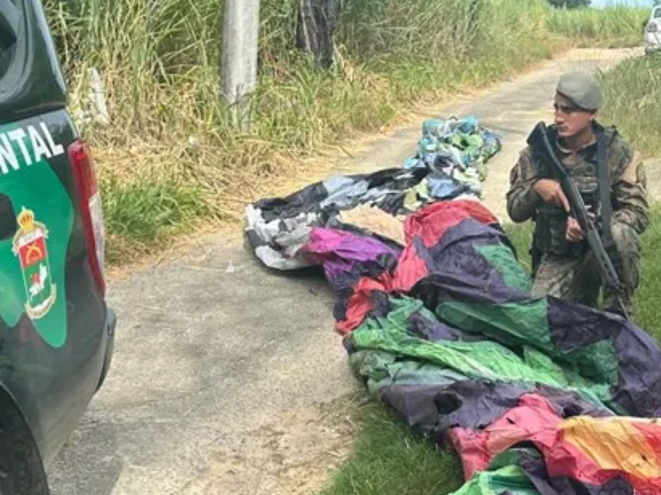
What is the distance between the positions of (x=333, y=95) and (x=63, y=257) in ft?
27.8

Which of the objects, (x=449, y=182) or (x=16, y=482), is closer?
(x=16, y=482)

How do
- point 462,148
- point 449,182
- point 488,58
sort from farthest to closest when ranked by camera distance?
point 488,58 → point 462,148 → point 449,182

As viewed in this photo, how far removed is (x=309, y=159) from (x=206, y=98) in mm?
1175

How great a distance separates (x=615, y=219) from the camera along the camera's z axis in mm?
4465

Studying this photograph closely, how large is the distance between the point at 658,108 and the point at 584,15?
74.5 ft

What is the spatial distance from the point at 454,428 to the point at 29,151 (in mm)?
1813

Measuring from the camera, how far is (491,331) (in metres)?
4.02

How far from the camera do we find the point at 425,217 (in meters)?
5.01

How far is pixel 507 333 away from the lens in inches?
156

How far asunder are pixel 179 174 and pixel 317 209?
131 cm

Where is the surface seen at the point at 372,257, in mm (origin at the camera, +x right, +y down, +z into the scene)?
(240, 62, 5583)

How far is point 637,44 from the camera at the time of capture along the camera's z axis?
2977 centimetres

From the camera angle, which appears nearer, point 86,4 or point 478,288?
point 478,288

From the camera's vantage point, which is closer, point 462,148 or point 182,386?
point 182,386

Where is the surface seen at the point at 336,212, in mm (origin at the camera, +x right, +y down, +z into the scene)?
(51, -217, 6523)

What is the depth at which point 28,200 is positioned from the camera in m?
2.25

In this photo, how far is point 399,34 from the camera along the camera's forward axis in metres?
14.1

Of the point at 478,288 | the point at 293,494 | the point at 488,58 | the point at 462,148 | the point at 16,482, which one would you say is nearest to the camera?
the point at 16,482

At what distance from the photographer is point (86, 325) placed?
98.0 inches

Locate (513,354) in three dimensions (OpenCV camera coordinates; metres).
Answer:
(0.73, 0.43, 3.91)

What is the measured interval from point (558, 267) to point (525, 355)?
3.21ft

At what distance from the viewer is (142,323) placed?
17.2 feet
